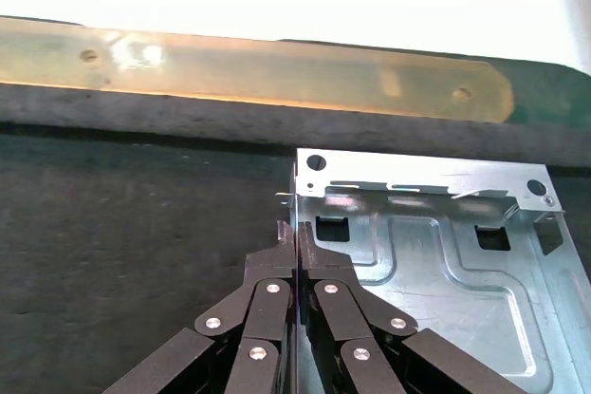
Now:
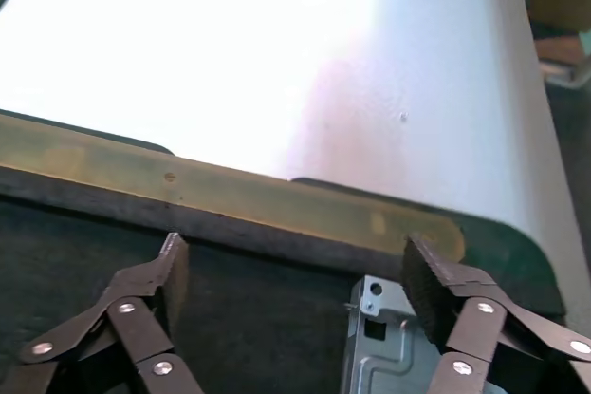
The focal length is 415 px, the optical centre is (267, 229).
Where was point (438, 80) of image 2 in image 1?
out of view
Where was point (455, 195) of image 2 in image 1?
[484, 44]
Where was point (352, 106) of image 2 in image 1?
out of view
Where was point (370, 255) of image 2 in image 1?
[385, 123]
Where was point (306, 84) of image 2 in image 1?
out of view
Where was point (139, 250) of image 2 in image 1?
[63, 162]
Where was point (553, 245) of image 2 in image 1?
out of view
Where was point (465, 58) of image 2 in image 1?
out of view
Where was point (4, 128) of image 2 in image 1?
out of view
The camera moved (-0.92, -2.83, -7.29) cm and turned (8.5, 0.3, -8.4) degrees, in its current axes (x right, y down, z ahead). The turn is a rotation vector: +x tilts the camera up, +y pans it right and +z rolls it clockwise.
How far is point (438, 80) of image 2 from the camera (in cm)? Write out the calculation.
Same point in image 1: out of view, so can't triangulate
Depth ≈ 42.4 cm
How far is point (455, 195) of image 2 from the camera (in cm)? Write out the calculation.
Same point in image 1: (484, 44)
Lens distortion: small
With the camera's turn undone = (484, 44) rotated by (-8.5, -0.3, 8.4) degrees = (490, 145)
Disparity in y = 145 - 195 = -50 px
Pixels from centre = 145 - 229 = -84 px
Depth = (focal length · move down - pixels from centre · move ahead) / disparity = (415 · (-2.83) - (-84) · (-7.29)) / (-50) = (-1174.45 - 612.36) / (-50) = -1786.81 / (-50) = 35.7 cm
